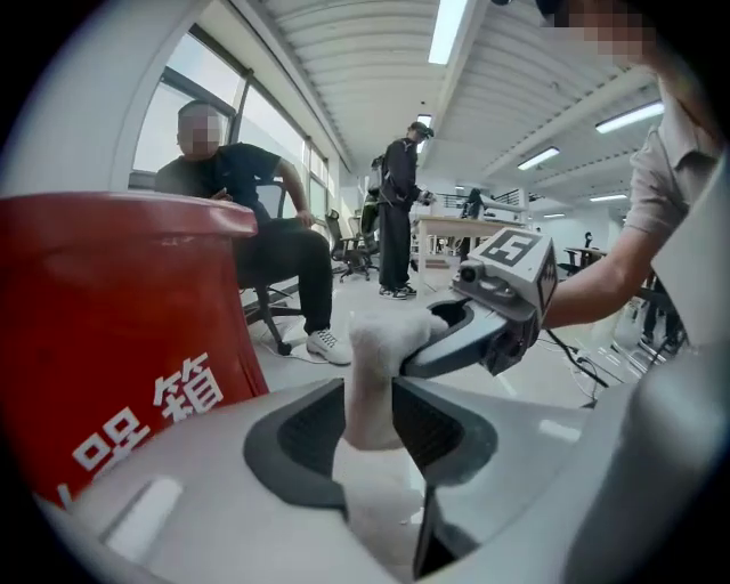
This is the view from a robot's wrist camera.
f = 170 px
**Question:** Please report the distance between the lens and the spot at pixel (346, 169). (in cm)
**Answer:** 392.7 cm from the camera.

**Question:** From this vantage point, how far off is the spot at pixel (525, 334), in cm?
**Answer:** Roughly 13.0 cm.

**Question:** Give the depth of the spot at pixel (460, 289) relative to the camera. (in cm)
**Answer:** Roughly 18.4 cm from the viewpoint.

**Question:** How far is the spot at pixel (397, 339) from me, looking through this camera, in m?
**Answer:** Somewhere near 0.122 m.

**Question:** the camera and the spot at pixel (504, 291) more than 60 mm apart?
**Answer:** Yes.

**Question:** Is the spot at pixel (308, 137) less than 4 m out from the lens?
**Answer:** Yes.

